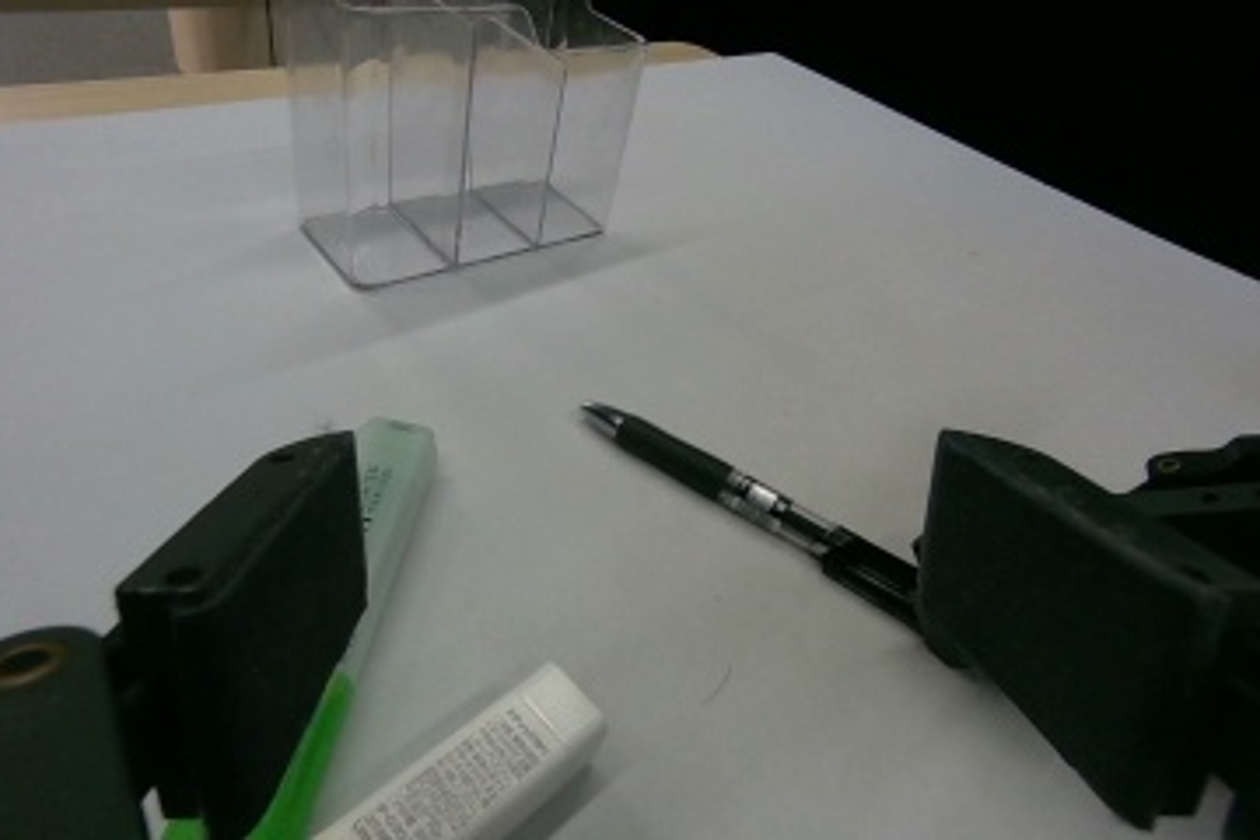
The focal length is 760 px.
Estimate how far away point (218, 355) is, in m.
0.25
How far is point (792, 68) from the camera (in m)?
0.62
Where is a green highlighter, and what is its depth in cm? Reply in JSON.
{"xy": [397, 446], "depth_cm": 21.5}
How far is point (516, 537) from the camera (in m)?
0.22
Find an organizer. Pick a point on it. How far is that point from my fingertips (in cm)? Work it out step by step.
Where the fingertips would meet: pixel (648, 471), depth ≈ 11.4 cm
Organizer: pixel (463, 99), depth ≈ 26.3 cm
Forward = object depth - fingertip depth = 26.3 - 11.4 = 14.9 cm
Right of the fingertips ≈ -5.1 cm
Down from the fingertips ≈ -11.9 cm
Distance = √(forward² + right² + down²) = √(14.9² + (-5.1)² + (-11.9)²) = 19.7 cm
